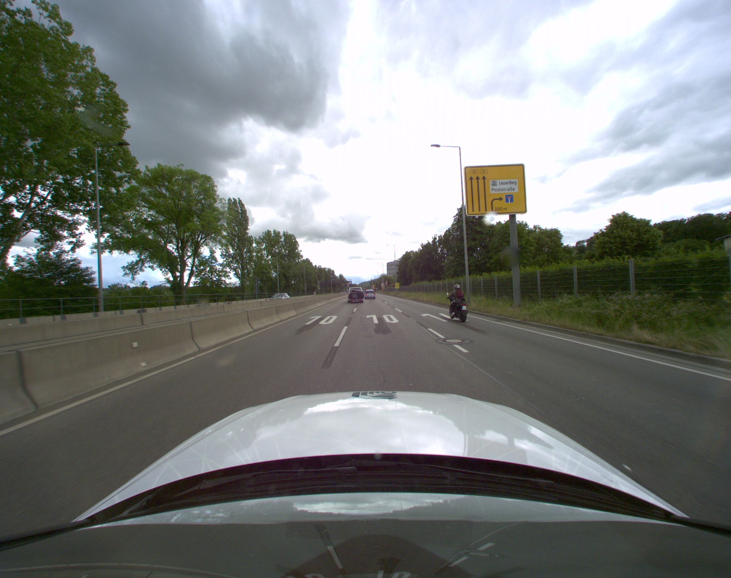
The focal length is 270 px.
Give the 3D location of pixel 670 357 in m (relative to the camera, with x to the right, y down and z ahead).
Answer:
(6.00, 1.39, 5.47)

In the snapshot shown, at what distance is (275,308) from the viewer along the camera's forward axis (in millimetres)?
14008

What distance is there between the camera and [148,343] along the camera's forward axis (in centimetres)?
571

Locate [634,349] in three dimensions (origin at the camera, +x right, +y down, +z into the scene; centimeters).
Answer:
(597, 138, 618)

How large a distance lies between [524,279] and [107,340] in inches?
761

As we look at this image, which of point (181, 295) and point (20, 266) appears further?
point (181, 295)

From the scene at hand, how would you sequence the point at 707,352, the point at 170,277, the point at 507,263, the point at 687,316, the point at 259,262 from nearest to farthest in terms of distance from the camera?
the point at 707,352, the point at 687,316, the point at 170,277, the point at 507,263, the point at 259,262

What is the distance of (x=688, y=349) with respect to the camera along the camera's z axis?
544cm

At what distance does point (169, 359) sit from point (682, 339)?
439 inches

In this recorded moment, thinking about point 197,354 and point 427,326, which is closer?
point 197,354

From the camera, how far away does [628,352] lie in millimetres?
5920

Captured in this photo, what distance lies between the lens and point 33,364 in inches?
148

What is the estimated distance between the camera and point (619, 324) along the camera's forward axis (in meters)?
7.91

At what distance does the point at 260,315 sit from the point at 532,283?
15550 mm

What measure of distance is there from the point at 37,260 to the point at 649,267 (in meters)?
38.8

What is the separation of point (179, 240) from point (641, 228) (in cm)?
5718

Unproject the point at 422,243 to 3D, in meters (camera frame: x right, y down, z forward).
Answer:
(13.50, -11.25, 70.47)

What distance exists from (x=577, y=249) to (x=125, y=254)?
54927 millimetres

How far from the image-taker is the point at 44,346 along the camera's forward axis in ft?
12.8

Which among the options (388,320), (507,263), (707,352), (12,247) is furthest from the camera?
(507,263)

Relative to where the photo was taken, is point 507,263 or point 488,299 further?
point 507,263

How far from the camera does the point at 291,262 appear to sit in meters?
79.9

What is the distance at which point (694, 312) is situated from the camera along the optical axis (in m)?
6.93
